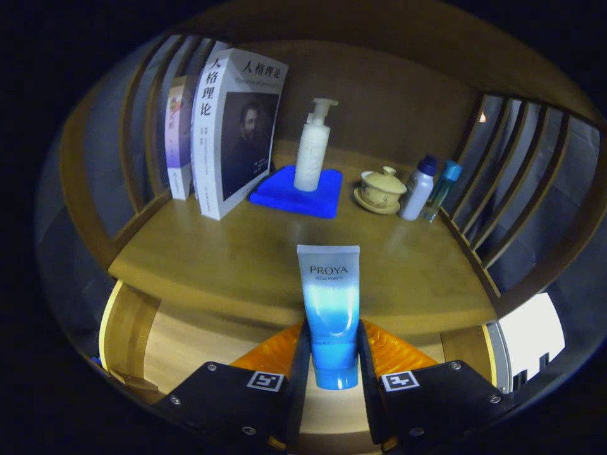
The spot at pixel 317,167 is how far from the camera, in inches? Close to 12.6 in.
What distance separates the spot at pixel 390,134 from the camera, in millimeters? Around 350 mm.
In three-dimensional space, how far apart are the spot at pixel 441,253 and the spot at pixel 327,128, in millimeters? They're about 288 mm apart.
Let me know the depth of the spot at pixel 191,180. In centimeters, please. 30.1 cm or so.
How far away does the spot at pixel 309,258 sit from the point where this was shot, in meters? 0.124 m, roughly.
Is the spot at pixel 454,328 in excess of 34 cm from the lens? no
